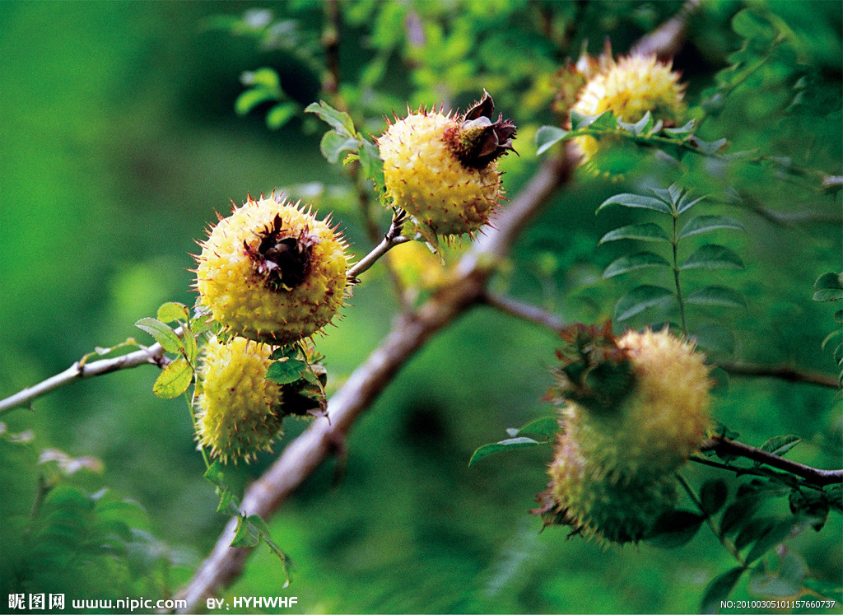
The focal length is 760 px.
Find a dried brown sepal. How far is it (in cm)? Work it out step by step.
Location: (481, 135)
Endpoints: (461, 163), (494, 102)
Apparent span = √((494 - 461)² + (163 - 102)²) = 69 px
True span ≈ 1.6 cm
Depth = focal length × true span / apparent span = 760 × 1.6 / 69 = 17.6 cm
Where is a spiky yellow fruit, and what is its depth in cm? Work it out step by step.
Location: (272, 272)
Endpoints: (198, 262), (346, 281)
Apparent span = √((346 - 198)² + (281 - 262)²) = 149 px
True span ≈ 3.4 cm
Depth = focal length × true span / apparent span = 760 × 3.4 / 149 = 17.3 cm
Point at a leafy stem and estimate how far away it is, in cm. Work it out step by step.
Location: (677, 267)
Endpoints: (672, 203), (683, 335)
Apparent span = √((683 - 672)² + (335 - 203)²) = 132 px
True span ≈ 3.5 cm
Depth = focal length × true span / apparent span = 760 × 3.5 / 132 = 20.2 cm
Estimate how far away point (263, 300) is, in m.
0.169
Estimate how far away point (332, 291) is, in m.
0.176
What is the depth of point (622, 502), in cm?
16.9
